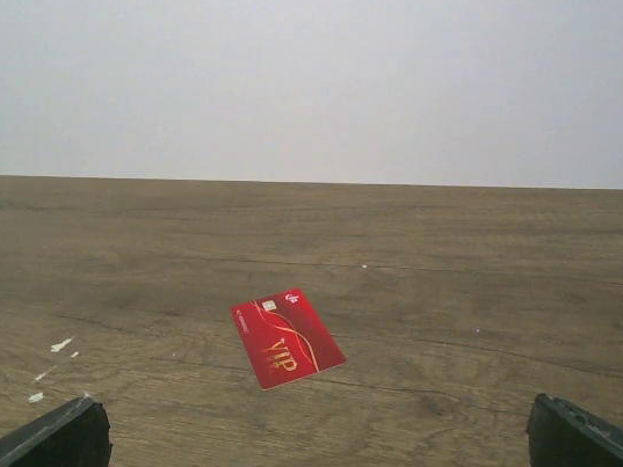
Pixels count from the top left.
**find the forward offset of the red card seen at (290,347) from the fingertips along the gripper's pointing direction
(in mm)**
168 mm.

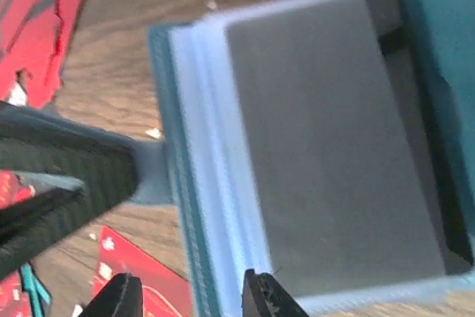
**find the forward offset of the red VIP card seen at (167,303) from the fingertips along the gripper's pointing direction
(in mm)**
104 mm.

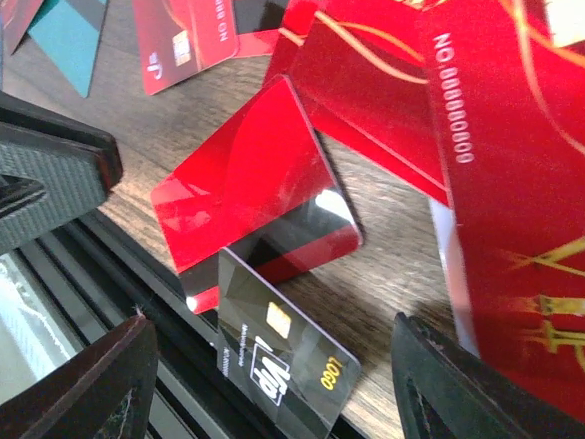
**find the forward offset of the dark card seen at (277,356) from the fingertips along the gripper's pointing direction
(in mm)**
21 mm.

